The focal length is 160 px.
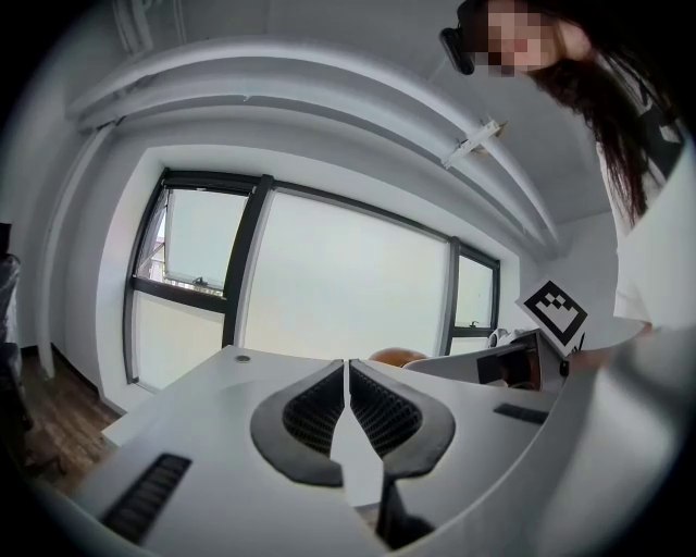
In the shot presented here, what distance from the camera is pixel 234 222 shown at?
3.182ft

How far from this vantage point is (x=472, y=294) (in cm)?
146.3

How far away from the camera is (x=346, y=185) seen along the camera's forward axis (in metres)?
0.99

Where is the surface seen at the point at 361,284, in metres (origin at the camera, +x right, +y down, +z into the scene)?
(0.089, 0.038, 1.159)

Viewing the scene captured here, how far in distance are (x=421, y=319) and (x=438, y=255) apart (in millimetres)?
606

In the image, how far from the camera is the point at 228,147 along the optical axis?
2.184 ft

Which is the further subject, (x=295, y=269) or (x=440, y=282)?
(x=440, y=282)

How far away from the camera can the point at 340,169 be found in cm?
84.4

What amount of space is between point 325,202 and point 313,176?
218 mm

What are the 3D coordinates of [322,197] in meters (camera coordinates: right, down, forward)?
(-0.188, -0.580, 1.086)

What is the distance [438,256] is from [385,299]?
68.3cm

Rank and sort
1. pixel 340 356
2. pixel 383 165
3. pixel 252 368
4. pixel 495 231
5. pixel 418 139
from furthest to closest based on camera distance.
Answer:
pixel 495 231 → pixel 340 356 → pixel 383 165 → pixel 418 139 → pixel 252 368

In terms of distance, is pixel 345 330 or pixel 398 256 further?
pixel 398 256

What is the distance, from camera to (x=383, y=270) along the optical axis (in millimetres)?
1213

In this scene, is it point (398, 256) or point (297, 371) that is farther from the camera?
point (398, 256)

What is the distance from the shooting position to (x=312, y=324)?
3.435ft

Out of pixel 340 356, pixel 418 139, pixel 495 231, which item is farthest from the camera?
pixel 495 231

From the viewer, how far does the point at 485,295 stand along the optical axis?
1540mm

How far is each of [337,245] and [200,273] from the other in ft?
3.33

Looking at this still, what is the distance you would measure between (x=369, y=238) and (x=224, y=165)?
1.16 metres

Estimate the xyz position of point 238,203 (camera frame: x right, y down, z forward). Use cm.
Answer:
(-77.9, -53.2, 97.4)

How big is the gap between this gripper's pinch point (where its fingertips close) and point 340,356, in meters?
1.09

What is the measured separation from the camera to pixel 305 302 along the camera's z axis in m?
1.04

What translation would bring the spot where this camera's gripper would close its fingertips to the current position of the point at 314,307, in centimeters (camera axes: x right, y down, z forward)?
(-23.3, 13.3, 94.9)

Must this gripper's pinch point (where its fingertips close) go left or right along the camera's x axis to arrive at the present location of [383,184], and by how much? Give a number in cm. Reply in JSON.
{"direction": "right", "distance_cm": 20.3}

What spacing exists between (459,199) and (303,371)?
60.21 inches

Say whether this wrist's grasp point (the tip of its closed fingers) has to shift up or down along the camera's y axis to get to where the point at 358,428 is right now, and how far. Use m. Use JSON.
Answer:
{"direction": "down", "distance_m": 0.280}
